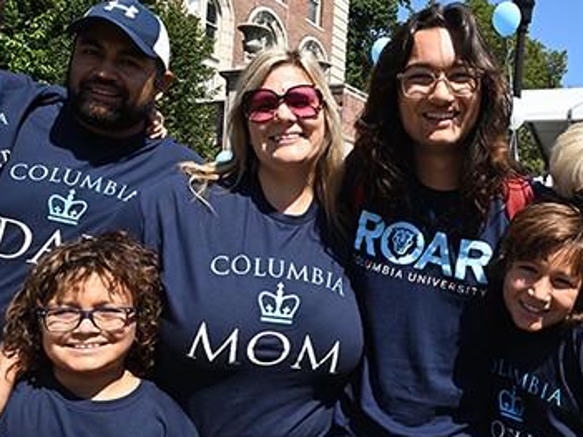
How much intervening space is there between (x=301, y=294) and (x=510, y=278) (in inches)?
23.8

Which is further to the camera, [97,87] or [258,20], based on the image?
[258,20]

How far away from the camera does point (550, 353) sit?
176 centimetres

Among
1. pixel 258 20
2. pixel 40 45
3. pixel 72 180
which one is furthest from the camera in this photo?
pixel 258 20

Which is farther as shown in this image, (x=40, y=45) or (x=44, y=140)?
(x=40, y=45)

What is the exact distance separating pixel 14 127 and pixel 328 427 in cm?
142

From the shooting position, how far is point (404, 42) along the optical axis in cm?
199

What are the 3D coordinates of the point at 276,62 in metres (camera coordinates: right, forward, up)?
(-0.04, 2.06, 0.49)

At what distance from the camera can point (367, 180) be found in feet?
6.77

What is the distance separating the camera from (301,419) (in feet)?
6.09

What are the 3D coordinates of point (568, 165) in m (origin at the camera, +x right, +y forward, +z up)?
(0.84, 1.87, 0.16)

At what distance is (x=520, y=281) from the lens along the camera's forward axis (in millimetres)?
1754

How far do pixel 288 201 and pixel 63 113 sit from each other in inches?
34.0

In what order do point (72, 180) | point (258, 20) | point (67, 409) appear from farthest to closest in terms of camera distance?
1. point (258, 20)
2. point (72, 180)
3. point (67, 409)

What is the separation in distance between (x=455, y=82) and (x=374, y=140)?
0.33 meters

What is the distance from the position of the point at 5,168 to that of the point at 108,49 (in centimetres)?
51

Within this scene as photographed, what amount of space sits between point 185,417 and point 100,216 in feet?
2.29

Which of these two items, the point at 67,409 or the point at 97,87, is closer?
the point at 67,409

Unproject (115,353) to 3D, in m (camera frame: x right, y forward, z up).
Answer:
(-0.48, 1.84, -0.37)

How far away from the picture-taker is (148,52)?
2246 millimetres

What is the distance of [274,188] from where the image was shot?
2.05 metres

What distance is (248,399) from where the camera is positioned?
181 centimetres

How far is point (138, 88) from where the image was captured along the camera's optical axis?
2292 millimetres
